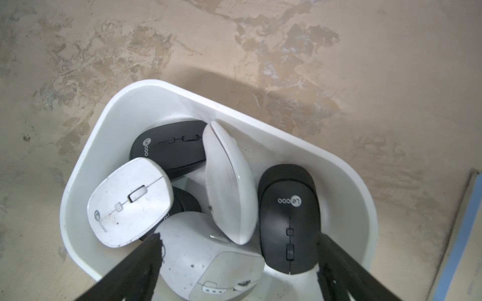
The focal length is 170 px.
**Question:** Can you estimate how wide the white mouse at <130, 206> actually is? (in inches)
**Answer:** 3.4 in.

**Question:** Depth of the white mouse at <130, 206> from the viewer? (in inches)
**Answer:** 5.9 in.

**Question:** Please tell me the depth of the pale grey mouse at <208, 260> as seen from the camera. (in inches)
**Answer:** 5.5 in.

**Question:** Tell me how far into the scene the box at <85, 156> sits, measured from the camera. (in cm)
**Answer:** 16.7 cm.

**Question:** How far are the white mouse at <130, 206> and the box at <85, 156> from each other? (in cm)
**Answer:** 6.9 cm.

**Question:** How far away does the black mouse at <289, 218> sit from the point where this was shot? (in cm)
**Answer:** 15.8 cm.

